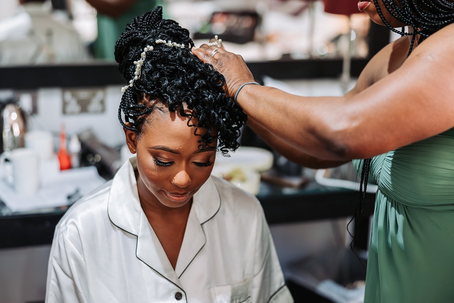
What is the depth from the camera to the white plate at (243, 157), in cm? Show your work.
Edge pixels: (216, 154), (273, 161)
Real span across the line of sight ≈ 25.3 cm
Apparent span = √((273 - 216)² + (161 - 154)²) = 57 px
Focal length ≈ 450 px
Distance from the camera = focal length · real span / apparent span = 450 · 25.3 / 57 = 199.7 cm
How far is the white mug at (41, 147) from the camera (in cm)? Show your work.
Edge pixels: (41, 130), (41, 160)
Real span across the line of sight ≈ 12.8 cm
Apparent span = 160 - 130 = 30 px
Distance from the camera = focal length · real span / apparent span = 450 · 12.8 / 30 = 192.0 cm
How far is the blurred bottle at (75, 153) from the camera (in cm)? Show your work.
Edge pixels: (73, 134), (75, 167)
Real span across the line of sight ≈ 14.8 cm
Apparent span = √((75 - 73)² + (167 - 134)²) = 33 px
Distance from the camera = focal length · real span / apparent span = 450 · 14.8 / 33 = 201.8 cm
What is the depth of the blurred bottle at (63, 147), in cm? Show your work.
Edge pixels: (61, 124), (68, 169)
Real span across the line of sight ≈ 19.7 cm
Apparent span = √((68 - 61)² + (169 - 124)²) = 46 px
Distance from the camera = focal length · real span / apparent span = 450 · 19.7 / 46 = 192.7 cm
